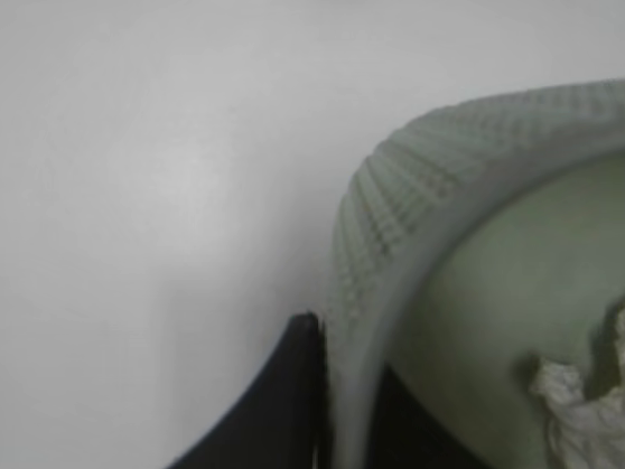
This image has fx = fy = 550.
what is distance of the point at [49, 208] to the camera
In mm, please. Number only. 230
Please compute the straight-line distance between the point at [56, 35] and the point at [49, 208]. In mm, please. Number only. 72
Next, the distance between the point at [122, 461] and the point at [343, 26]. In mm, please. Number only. 208
